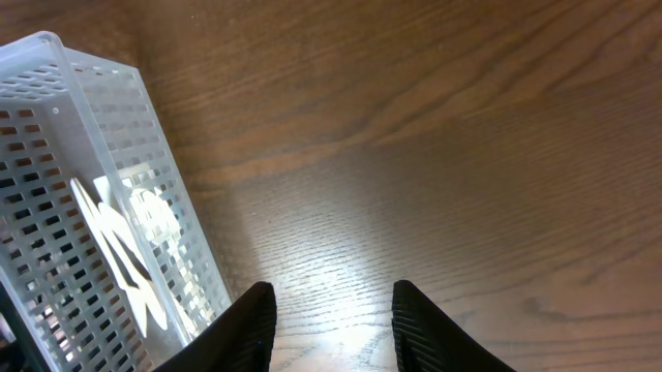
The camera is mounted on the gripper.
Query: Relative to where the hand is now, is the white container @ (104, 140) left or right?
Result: left
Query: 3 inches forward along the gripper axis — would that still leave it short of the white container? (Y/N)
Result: Y
